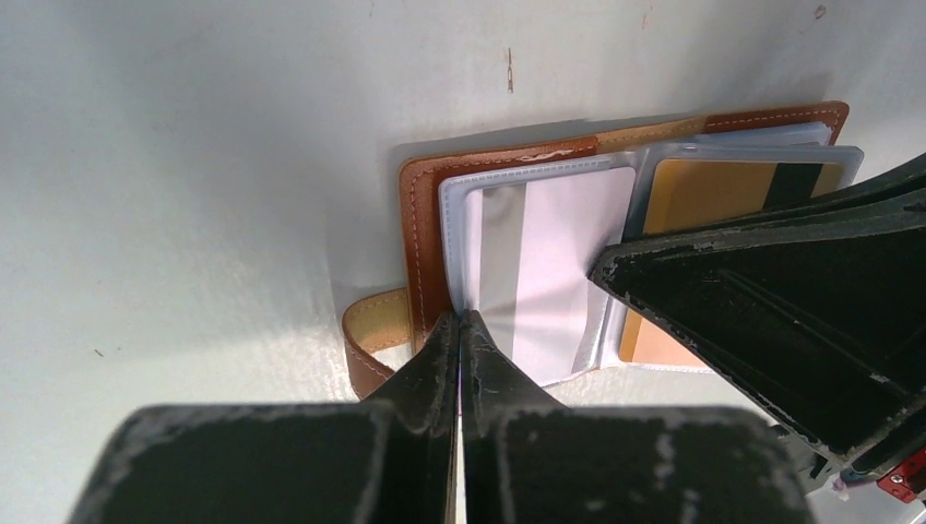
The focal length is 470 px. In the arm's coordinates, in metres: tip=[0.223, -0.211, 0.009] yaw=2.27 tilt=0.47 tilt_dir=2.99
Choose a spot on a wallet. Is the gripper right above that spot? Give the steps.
Wallet: pixel (390, 319)
Spot straight below the gripper: (453, 308)
Error right in the image ≈ -0.021 m
Error up in the image ≈ 0.002 m
Image right, in the arm's axes = (cos(yaw), sin(yaw)) = (cos(2.27), sin(2.27)) = (-0.644, 0.765)
Image up, in the arm's axes = (-sin(yaw), cos(yaw)) = (-0.765, -0.644)
Move = error right * image right + error up * image up = -0.021 * (-0.644, 0.765) + 0.002 * (-0.765, -0.644) = (0.012, -0.017) m
Target = tip + move = (0.223, -0.211) + (0.012, -0.017) = (0.235, -0.228) m
Length of the move = sqrt(0.012^2 + (-0.017)^2) = 0.021 m
Lined up (within 0.02 m)? 0.021 >= 0.02, so no
